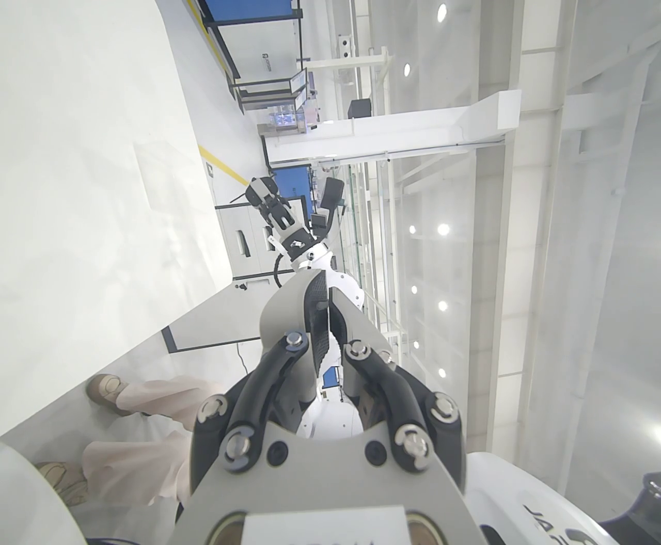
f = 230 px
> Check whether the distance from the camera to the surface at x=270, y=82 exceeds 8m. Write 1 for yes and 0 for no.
0
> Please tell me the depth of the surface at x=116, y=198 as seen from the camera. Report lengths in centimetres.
Around 29.7cm
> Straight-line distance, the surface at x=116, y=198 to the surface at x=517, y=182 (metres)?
Around 2.956m
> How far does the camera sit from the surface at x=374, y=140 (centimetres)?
Around 280.3cm
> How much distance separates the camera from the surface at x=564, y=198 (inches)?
Around 80.6in
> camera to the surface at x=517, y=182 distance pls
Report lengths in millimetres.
Around 2182mm
